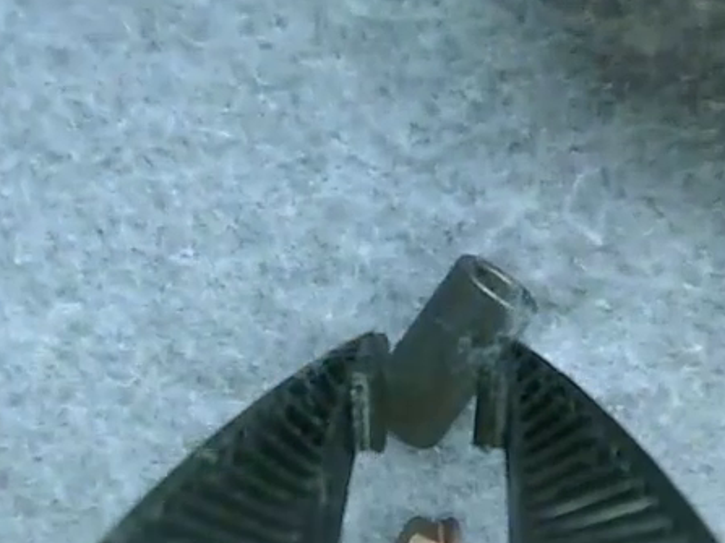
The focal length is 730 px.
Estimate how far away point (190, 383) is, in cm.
15.7
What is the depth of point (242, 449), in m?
0.095
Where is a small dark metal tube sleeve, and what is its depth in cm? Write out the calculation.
Location: (479, 310)
Endpoints: (392, 431), (505, 273)
Apparent size = sqrt((505 - 392)^2 + (431 - 273)^2) = 194 px
Actual size: about 3.5 cm
Depth = focal length * actual size / apparent size = 730 * 3.5 / 194 = 13.2 cm
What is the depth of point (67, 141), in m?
0.150
